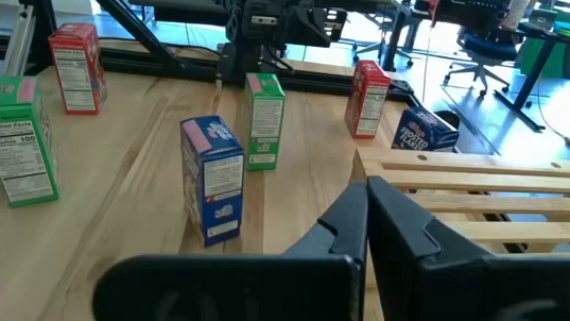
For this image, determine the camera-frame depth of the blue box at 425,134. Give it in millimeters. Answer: approx. 455 mm
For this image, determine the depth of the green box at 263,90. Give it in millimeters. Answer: approx. 445 mm
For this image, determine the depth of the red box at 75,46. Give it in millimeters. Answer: approx. 475 mm
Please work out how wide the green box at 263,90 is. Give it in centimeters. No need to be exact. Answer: approx. 5 cm
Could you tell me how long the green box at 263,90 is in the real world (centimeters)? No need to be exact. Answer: approx. 14 cm
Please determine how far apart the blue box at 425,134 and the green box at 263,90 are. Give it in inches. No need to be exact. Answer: approx. 9 in
